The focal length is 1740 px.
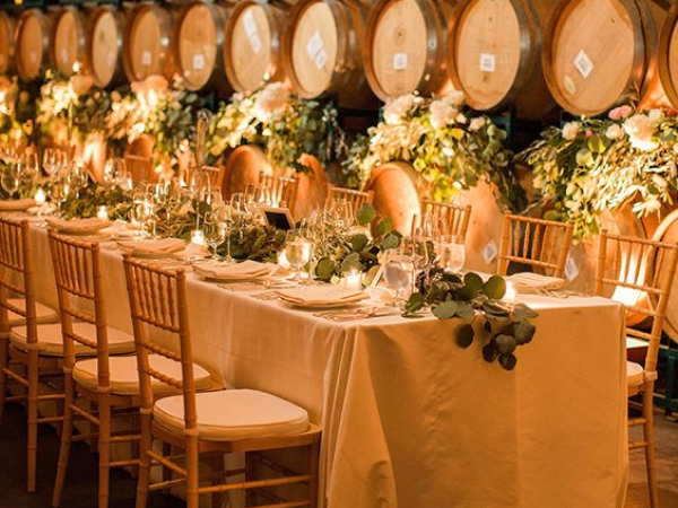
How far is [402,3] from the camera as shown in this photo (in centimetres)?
915

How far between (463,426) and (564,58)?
11.6 feet

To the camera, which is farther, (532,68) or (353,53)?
(353,53)

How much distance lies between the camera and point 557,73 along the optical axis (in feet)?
26.3

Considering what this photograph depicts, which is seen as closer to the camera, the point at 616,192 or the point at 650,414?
the point at 650,414

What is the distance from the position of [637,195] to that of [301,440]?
314 cm

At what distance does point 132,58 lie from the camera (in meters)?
12.8

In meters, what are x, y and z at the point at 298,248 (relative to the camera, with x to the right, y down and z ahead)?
(-0.13, -0.02, 5.50)

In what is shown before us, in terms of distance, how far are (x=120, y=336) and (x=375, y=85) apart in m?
3.58

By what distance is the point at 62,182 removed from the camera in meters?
8.02

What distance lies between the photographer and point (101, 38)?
13475 millimetres

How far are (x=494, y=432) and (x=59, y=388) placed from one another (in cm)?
245

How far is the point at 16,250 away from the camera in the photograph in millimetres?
6276

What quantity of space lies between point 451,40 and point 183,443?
445 cm

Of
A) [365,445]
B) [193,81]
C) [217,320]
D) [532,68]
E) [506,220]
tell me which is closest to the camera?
[365,445]

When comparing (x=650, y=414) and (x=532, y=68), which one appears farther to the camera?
(x=532, y=68)

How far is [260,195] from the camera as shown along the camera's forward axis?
716cm

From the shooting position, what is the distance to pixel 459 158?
8.64 metres

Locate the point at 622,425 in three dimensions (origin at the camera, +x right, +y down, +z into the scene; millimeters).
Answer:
(857, 518, 5284)

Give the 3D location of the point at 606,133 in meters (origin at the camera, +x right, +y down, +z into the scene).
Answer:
(1.13, -0.51, 7.37)

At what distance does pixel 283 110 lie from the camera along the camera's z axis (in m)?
10.2

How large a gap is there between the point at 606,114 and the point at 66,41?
7.42m

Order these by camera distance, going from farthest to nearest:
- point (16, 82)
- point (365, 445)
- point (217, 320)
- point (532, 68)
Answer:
1. point (16, 82)
2. point (532, 68)
3. point (217, 320)
4. point (365, 445)
